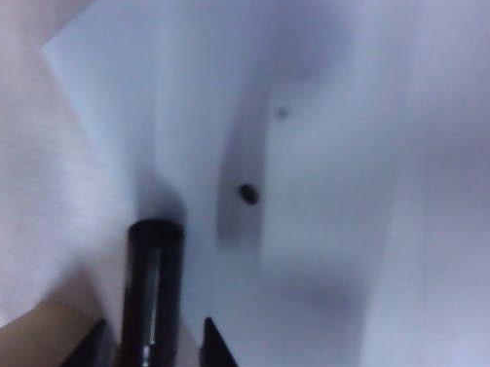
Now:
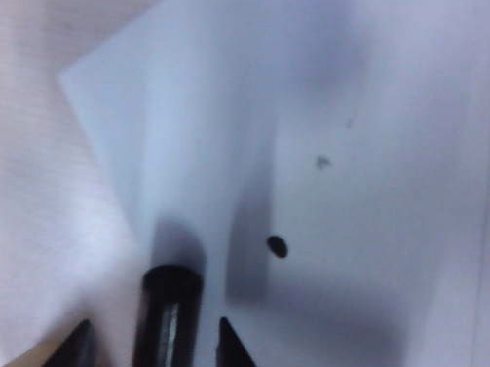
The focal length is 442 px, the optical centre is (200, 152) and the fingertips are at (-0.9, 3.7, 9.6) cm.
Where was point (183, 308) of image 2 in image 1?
[165, 252]
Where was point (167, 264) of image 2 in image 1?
[150, 218]
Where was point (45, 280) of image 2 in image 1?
[41, 244]
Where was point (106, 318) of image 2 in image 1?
[99, 274]
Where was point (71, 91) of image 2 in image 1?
[52, 61]
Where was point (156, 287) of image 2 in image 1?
[140, 239]
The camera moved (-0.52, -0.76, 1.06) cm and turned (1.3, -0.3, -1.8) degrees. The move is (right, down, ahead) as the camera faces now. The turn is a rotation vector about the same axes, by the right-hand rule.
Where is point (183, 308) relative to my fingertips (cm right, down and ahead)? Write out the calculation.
Same point in image 1: (165, 252)
Lens distortion: small
With the camera's turn undone = (165, 252) rotated by (-1.3, 0.3, 1.8) degrees = (164, 261)
Parallax in y = 261 - 308 = -47 px
Pixels from centre = 261 - 152 = 109 px
Depth = (focal length * move down - pixels from centre * move ahead) / parallax = (442 * (-0.76) - 109 * 1.06) / (-47) = (-335.92 - 115.54) / (-47) = -451.46 / (-47) = 9.6 cm
Right of the camera = (x - centre x) * depth / focal length = (183 - 200) * 9.6 / 442 = -0.4 cm
Down from the camera = (y - centre y) * depth / focal length = (308 - 152) * 9.6 / 442 = 3.4 cm
Offset = (right, down, depth) - fingertips = (-0.4, 3.4, 9.6) - (-0.9, 3.7, 9.6) = (0.5, -0.3, 0.0) cm
If I closed now, would that point be between the fingertips? yes
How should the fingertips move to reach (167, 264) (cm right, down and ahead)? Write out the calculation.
Same point in image 1: (150, 218)
Lens distortion: small
With the camera's turn undone = (150, 218) rotated by (-1.3, 0.3, 1.8) degrees = (150, 227)
Parallax in y = 227 - 264 = -37 px
Pixels from centre = 227 - 152 = 75 px
Depth = (focal length * move down - pixels from centre * move ahead) / parallax = (442 * (-0.76) - 75 * 1.06) / (-37) = (-335.92 - 79.5) / (-37) = -415.42 / (-37) = 11.2 cm
Right of the camera = (x - centre x) * depth / focal length = (167 - 200) * 11.2 / 442 = -0.8 cm
Down from the camera = (y - centre y) * depth / focal length = (264 - 152) * 11.2 / 442 = 2.8 cm
Offset = (right, down, depth) - fingertips = (-0.8, 2.8, 11.2) - (-0.9, 3.7, 9.6) = (0.1, -0.9, 1.6) cm
If I closed now, would that point be between the fingertips? no
